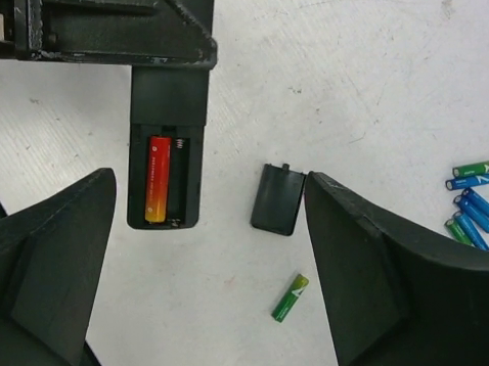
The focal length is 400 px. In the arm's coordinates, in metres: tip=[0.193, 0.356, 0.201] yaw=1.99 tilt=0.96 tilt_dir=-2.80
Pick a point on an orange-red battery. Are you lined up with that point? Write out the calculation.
Orange-red battery: pixel (161, 144)
Spot straight below the gripper: (198, 174)
Gap right in the picture ≈ -0.019 m
Gap up in the picture ≈ 0.015 m
Picture right, in the arm's axes = (cos(yaw), sin(yaw)) = (cos(1.99), sin(1.99)) = (-0.407, 0.913)
Picture up, in the arm's axes = (-sin(yaw), cos(yaw)) = (-0.913, -0.407)
Move = gap right * picture right + gap up * picture up = -0.019 * (-0.407, 0.913) + 0.015 * (-0.913, -0.407) = (-0.006, -0.023) m
New position = tip + move = (0.193, 0.356) + (-0.006, -0.023) = (0.187, 0.333) m
Length of the move = sqrt((-0.006)^2 + (-0.023)^2) = 0.024 m
Lined up (within 0.02 m)? 0.024 >= 0.02, so no
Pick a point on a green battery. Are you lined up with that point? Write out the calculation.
Green battery: pixel (299, 283)
Spot straight below the gripper: (198, 174)
Gap right in the picture ≈ 0.096 m
Gap up in the picture ≈ -0.097 m
Picture right, in the arm's axes = (cos(yaw), sin(yaw)) = (cos(1.99), sin(1.99)) = (-0.407, 0.913)
Picture up, in the arm's axes = (-sin(yaw), cos(yaw)) = (-0.913, -0.407)
Move = gap right * picture right + gap up * picture up = 0.096 * (-0.407, 0.913) + (-0.097) * (-0.913, -0.407) = (0.049, 0.127) m
New position = tip + move = (0.193, 0.356) + (0.049, 0.127) = (0.242, 0.483) m
Length of the move = sqrt(0.049^2 + 0.127^2) = 0.136 m
Lined up (within 0.02 m)? 0.136 >= 0.02, so no
